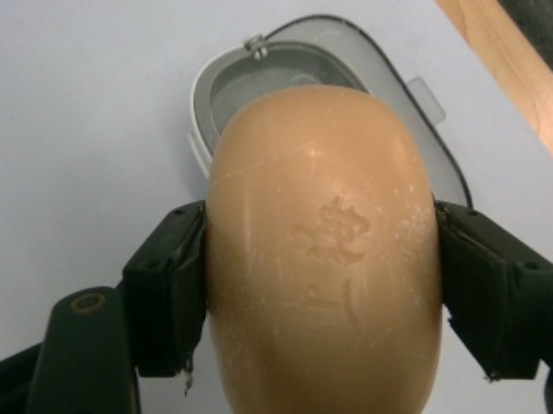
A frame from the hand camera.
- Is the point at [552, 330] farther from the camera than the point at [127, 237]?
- nope
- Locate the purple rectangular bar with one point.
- I can't tell, because I don't see any purple rectangular bar.
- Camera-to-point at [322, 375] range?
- Close to 0.071 m.
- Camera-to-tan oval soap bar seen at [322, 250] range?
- Its depth is about 0.070 m.
